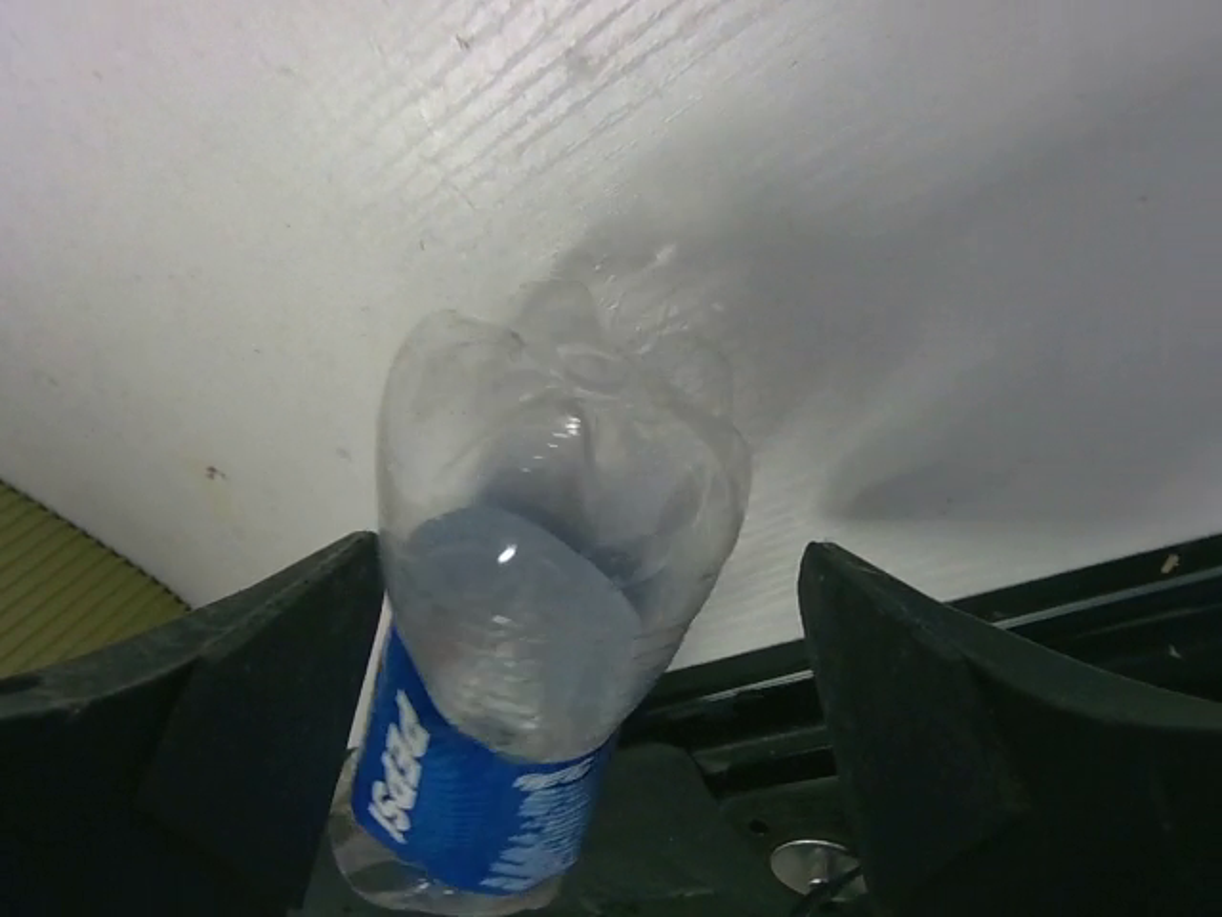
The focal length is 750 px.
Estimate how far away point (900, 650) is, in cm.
10.0
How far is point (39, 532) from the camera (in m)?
0.231
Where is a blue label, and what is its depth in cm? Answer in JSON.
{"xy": [489, 822], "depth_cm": 14.8}
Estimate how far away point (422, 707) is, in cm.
14.1
